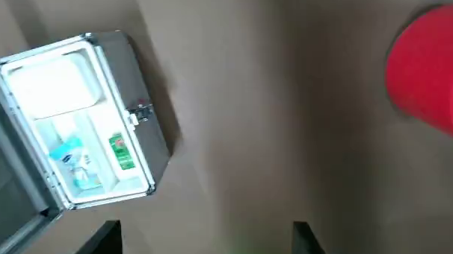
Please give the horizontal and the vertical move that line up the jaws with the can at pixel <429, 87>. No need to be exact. Right 272 mm; up 81 mm
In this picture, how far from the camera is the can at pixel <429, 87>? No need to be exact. 376 mm
